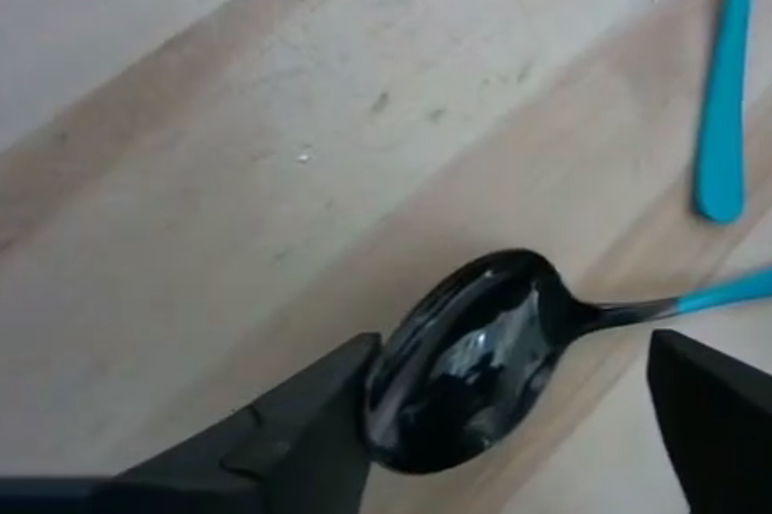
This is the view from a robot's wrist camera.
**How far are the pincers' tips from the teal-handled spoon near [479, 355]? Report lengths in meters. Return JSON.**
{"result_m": 0.010}

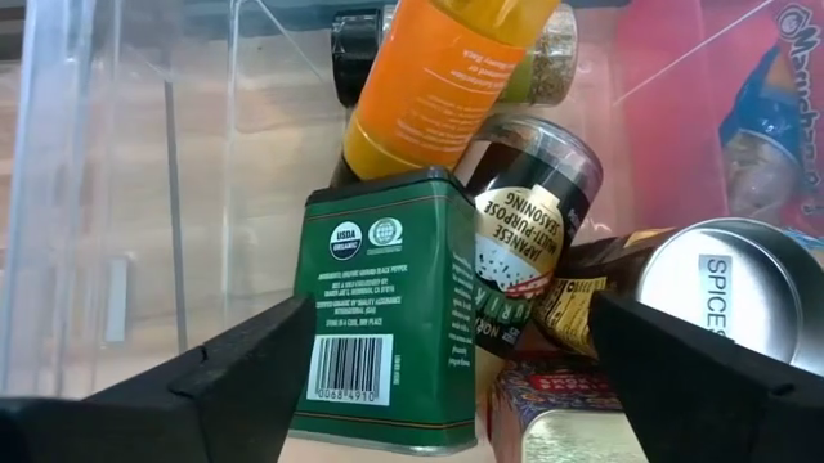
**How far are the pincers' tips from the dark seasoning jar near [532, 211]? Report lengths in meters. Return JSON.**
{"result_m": 0.054}

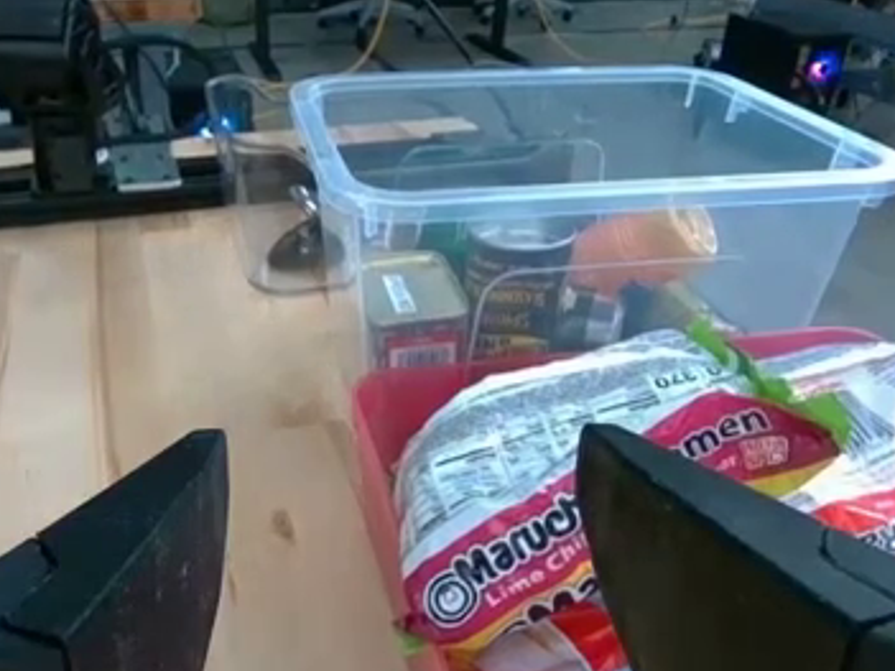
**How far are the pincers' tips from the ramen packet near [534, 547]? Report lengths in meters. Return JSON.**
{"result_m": 0.133}

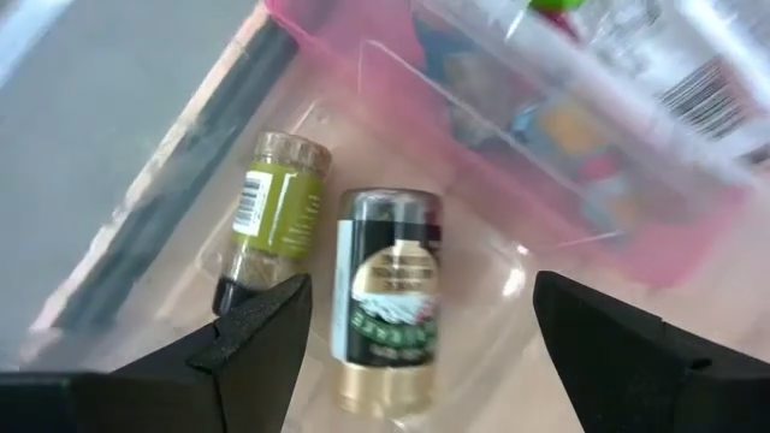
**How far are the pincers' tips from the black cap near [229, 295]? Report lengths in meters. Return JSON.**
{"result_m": 0.139}

